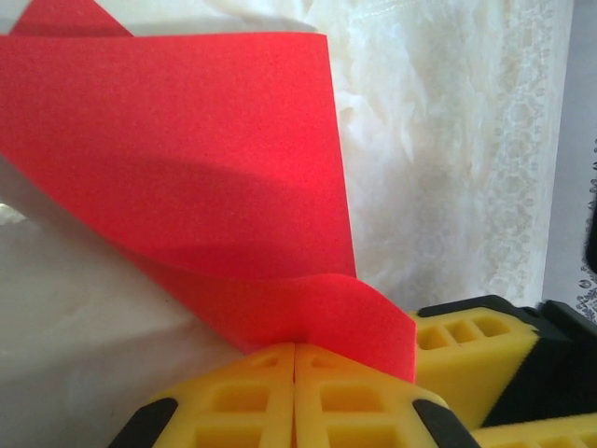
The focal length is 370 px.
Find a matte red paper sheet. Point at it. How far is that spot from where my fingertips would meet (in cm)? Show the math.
Where the fingertips would meet: pixel (295, 361), depth ≈ 9.4 cm
Matte red paper sheet: pixel (191, 147), depth ≈ 7.5 cm
Ahead = object depth - fingertip depth = 7.5 - 9.4 = -1.9 cm
Right of the fingertips ≈ -2.1 cm
Down from the fingertips ≈ -5.1 cm
Straight-line distance = sqrt(ahead^2 + right^2 + down^2) = sqrt((-1.9)^2 + (-2.1)^2 + (-5.1)^2) = 5.8 cm
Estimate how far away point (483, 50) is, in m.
0.221
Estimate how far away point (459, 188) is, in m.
0.211
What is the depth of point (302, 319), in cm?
9.2
